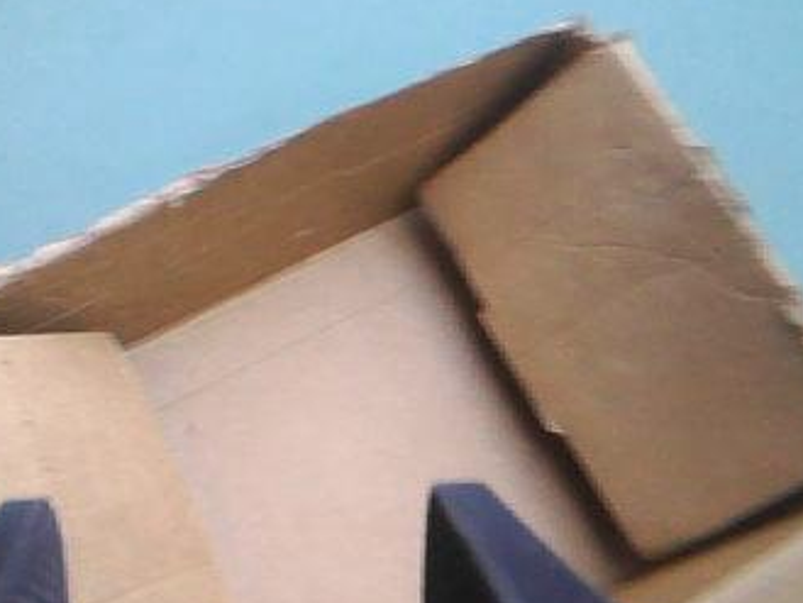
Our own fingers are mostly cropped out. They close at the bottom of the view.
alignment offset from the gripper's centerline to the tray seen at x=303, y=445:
Right by 0.030 m and down by 0.171 m.
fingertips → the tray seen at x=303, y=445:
0.373 m.
